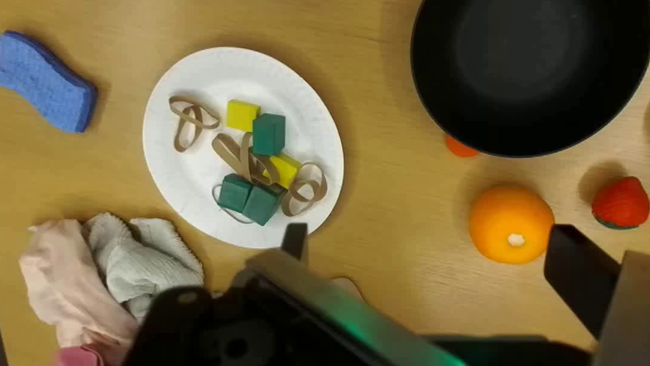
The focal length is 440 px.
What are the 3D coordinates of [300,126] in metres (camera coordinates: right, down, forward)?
(-0.026, -0.062, 0.478)

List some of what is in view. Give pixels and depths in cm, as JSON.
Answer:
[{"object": "blue sponge", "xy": [43, 80], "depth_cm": 51.4}, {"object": "black bowl", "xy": [531, 53], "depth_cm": 38.4}, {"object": "orange", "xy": [509, 226], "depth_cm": 39.0}, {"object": "red strawberry", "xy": [620, 201], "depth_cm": 38.2}]

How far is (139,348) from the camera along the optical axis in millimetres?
85

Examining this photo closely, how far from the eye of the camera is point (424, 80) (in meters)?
0.38

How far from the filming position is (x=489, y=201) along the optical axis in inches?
16.19

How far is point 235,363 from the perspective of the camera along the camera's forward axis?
0.11 meters

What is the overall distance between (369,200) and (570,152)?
207 millimetres

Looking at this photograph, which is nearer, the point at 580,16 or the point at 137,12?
the point at 580,16

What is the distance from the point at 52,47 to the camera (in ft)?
1.72

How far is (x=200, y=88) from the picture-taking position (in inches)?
19.20

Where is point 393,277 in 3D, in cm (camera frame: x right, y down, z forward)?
(8.2, 11.3, 52.2)

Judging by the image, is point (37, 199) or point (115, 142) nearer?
point (115, 142)

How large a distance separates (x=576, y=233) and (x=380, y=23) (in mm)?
319

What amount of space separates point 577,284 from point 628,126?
32.1cm

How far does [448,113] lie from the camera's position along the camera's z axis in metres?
0.38

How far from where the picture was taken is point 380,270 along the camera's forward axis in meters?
0.52

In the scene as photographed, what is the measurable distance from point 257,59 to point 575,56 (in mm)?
297

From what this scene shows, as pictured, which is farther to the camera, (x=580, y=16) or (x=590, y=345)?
(x=590, y=345)
